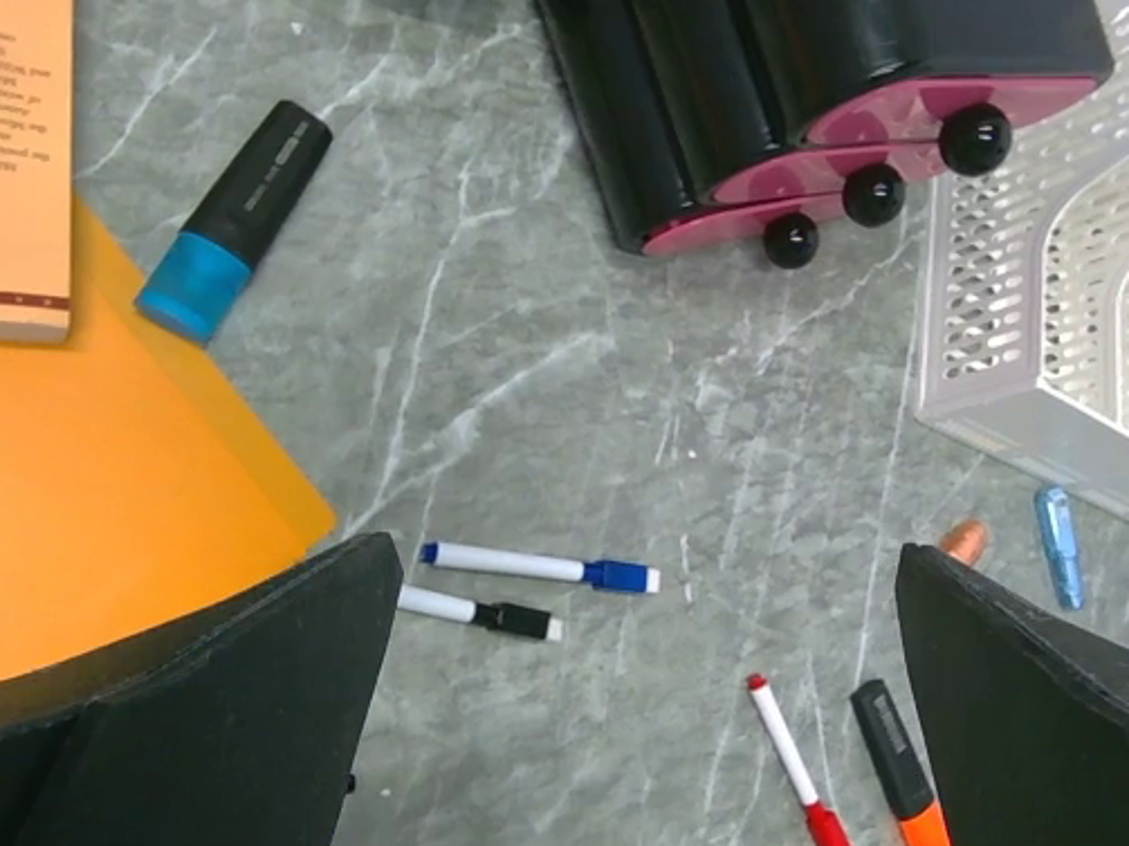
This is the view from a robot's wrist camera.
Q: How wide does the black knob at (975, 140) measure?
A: 0.030 meters.
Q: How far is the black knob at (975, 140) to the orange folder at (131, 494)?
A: 0.349 meters.
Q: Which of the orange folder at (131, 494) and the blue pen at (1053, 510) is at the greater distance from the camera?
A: The blue pen.
